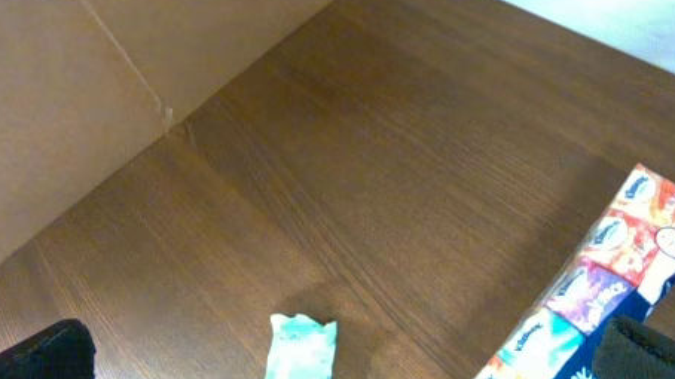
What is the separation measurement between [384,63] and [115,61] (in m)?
0.309

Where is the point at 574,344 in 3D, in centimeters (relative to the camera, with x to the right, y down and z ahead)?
(17.1, 11.2, 34.1)

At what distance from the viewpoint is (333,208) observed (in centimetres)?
51.2

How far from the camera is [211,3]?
0.557 metres

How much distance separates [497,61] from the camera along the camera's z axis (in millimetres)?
572

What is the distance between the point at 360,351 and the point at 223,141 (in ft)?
0.990

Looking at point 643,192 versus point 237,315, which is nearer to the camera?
point 643,192

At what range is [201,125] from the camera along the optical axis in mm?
612

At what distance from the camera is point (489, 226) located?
1.532 feet

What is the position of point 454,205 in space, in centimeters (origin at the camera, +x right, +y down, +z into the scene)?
(11.9, 1.6, 48.6)

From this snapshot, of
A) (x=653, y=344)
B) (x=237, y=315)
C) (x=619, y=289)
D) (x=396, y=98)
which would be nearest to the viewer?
(x=653, y=344)

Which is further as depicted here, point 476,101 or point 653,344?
point 476,101

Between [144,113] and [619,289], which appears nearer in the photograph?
[619,289]

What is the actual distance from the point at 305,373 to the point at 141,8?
395 mm

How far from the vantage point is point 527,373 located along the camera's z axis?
34.2cm

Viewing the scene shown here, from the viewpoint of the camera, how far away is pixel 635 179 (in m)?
0.399

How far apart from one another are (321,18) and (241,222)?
0.323m

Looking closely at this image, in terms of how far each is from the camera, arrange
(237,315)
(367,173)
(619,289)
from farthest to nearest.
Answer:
(367,173), (237,315), (619,289)

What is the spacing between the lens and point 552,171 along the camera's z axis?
48.2 cm

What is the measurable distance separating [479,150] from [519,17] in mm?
219

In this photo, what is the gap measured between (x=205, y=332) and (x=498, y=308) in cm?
27.4

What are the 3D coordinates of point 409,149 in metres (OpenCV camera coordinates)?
(0.080, -0.045, 0.532)

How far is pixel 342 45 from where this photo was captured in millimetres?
640
